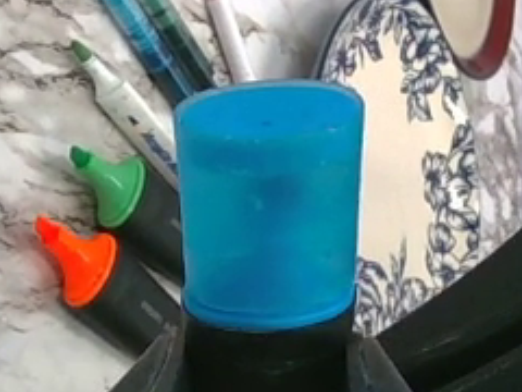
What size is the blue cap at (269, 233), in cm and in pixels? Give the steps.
True size ~ 3.8 cm
Edges: (269, 81), (269, 329)
Size in the image = 329 - 81 = 248 px
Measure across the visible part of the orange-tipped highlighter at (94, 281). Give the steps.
True size ~ 2.4 cm
Edges: (70, 306), (123, 252)
Size in the image = sqrt((123 - 70)**2 + (306 - 252)**2) = 76 px
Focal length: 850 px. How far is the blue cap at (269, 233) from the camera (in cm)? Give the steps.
Depth = focal length * true size / size in the image = 850 * 3.8 / 248 = 13.0 cm
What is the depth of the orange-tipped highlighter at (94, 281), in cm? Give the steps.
Depth = focal length * true size / size in the image = 850 * 2.4 / 76 = 26.8 cm
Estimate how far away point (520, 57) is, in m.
0.741
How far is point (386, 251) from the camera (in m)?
0.463
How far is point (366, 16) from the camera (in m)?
0.430
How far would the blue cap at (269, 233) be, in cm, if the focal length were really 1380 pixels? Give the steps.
Depth = focal length * true size / size in the image = 1380 * 3.8 / 248 = 21.1 cm
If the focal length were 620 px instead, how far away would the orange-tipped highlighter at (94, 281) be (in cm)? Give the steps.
Depth = focal length * true size / size in the image = 620 * 2.4 / 76 = 19.6 cm
